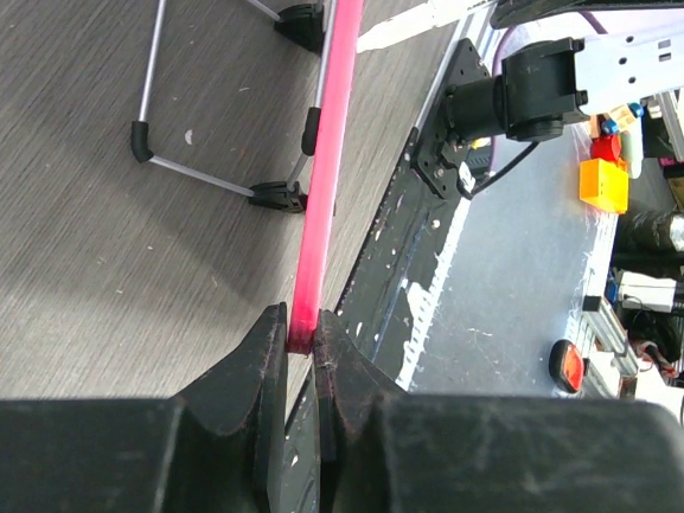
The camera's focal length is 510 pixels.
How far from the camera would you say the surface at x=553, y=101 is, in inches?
19.0
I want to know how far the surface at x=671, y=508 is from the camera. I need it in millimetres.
32
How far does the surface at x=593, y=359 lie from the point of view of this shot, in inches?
34.5
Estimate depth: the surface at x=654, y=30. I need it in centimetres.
43.8
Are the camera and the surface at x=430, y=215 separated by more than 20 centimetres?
yes
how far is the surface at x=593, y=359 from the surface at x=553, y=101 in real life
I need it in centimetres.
55.0
